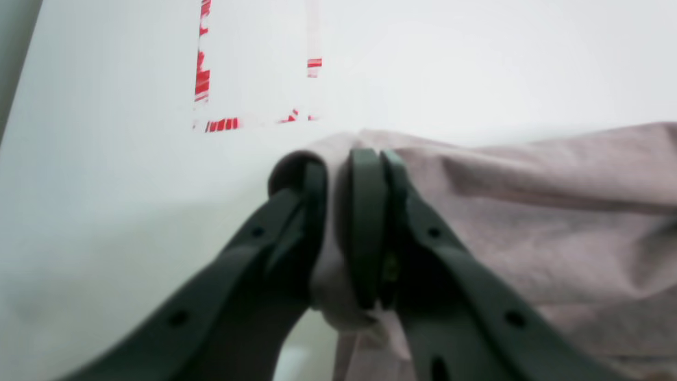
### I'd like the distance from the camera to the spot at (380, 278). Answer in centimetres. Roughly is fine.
roughly 10 cm

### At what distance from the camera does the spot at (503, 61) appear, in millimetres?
roughly 200 mm

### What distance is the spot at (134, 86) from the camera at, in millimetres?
roughly 256 mm

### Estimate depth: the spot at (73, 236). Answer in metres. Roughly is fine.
roughly 0.23 m

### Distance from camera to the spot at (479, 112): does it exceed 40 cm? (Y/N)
N

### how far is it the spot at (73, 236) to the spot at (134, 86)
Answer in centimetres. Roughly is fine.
roughly 10 cm

